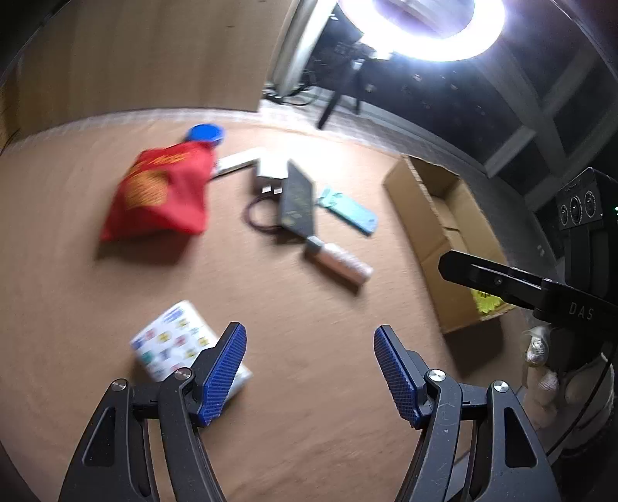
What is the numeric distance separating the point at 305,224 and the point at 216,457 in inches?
9.29

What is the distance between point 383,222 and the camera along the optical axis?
0.309 m

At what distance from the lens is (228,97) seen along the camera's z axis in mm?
309

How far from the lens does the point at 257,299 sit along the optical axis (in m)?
0.201

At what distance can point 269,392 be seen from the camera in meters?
0.167

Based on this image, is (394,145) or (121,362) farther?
(394,145)

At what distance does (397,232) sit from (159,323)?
0.970 feet

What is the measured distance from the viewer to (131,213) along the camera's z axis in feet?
0.508

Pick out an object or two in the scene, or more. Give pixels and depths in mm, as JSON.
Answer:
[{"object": "patterned tissue pack", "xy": [181, 343], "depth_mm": 136}, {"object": "tripod", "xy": [348, 78], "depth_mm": 329}]

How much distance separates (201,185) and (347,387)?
0.747 feet

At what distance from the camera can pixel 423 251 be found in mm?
284

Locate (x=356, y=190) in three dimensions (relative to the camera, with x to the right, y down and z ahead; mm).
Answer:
(66, -101, 320)

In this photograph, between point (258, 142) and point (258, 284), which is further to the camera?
point (258, 142)

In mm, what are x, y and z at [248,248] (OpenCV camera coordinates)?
(-58, -14, 221)

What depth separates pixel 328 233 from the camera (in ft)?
0.866

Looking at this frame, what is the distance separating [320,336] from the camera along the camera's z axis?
205 mm

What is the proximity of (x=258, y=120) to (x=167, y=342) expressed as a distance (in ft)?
1.156

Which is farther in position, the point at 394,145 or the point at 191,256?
the point at 394,145
